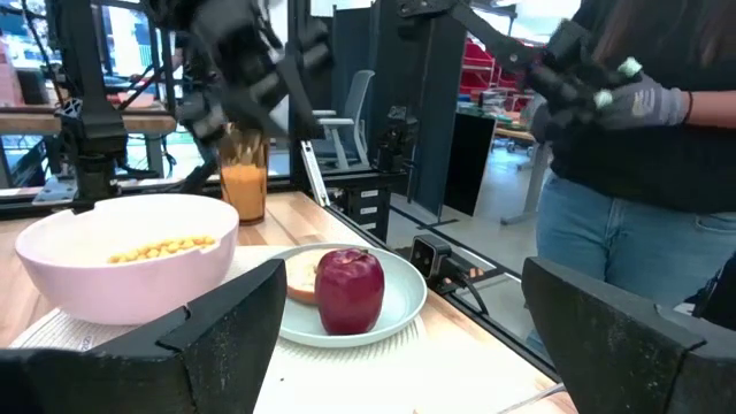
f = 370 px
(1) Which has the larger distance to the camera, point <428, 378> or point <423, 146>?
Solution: Point <423, 146>
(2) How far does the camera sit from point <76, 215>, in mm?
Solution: 384 mm
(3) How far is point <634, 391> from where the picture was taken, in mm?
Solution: 68 mm
